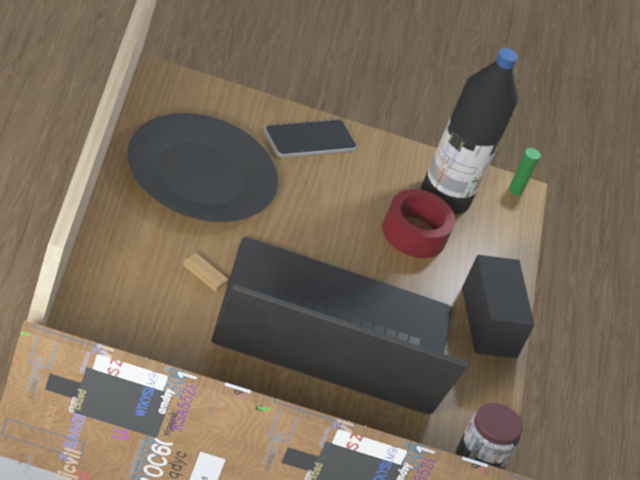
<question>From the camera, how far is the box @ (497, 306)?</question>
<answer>11.1 feet.</answer>
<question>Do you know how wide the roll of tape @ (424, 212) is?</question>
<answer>0.3 feet.</answer>
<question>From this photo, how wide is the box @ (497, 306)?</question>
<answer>0.3 feet.</answer>
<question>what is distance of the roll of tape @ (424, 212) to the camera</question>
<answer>11.8 feet.</answer>
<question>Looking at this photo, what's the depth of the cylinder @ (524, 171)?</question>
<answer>12.1 feet.</answer>
